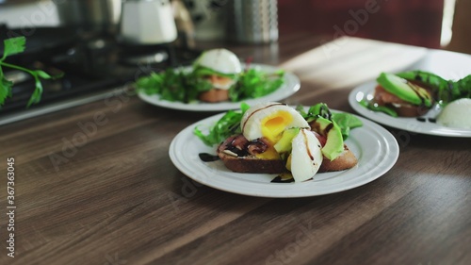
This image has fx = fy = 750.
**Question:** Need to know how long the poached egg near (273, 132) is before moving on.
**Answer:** 10.0 centimetres

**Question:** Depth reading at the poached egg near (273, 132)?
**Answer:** 82.6 centimetres

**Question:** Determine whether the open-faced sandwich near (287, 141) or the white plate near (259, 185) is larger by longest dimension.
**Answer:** The white plate

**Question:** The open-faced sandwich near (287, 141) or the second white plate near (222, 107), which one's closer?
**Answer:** The open-faced sandwich

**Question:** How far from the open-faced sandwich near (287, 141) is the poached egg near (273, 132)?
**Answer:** 2.8 centimetres

